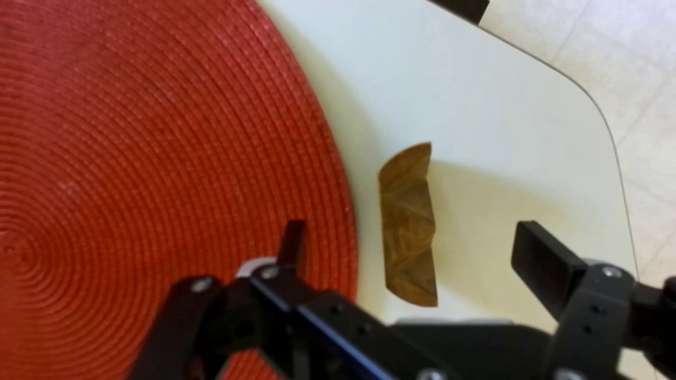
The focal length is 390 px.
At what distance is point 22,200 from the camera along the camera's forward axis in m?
0.208

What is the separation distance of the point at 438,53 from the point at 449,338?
0.415 feet

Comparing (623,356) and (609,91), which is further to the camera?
(609,91)

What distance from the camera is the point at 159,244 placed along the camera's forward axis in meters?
0.207

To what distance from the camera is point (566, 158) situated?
177 millimetres

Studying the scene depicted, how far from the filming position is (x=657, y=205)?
96.2 centimetres

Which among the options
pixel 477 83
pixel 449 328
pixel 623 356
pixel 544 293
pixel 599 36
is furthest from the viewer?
pixel 599 36

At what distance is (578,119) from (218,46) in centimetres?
16.6

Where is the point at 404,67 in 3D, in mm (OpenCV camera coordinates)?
(29, -55, 175)

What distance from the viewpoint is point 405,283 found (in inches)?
6.85

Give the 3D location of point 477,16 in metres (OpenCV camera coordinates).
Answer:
(0.264, -0.335, 0.742)

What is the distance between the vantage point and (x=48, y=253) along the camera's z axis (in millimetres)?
214

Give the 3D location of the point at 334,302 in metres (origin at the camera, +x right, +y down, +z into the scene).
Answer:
(-0.001, 0.027, 0.094)

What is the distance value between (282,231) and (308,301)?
0.351 feet

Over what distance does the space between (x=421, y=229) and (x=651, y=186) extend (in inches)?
42.27

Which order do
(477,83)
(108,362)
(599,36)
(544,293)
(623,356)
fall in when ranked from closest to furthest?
1. (544,293)
2. (477,83)
3. (623,356)
4. (108,362)
5. (599,36)

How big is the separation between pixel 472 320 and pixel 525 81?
12.1cm

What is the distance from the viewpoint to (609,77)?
901mm

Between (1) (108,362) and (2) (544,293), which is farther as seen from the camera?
(1) (108,362)

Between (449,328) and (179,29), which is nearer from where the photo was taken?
(449,328)

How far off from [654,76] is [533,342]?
1.093 m

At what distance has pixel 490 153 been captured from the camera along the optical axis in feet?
0.591

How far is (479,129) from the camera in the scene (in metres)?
0.178
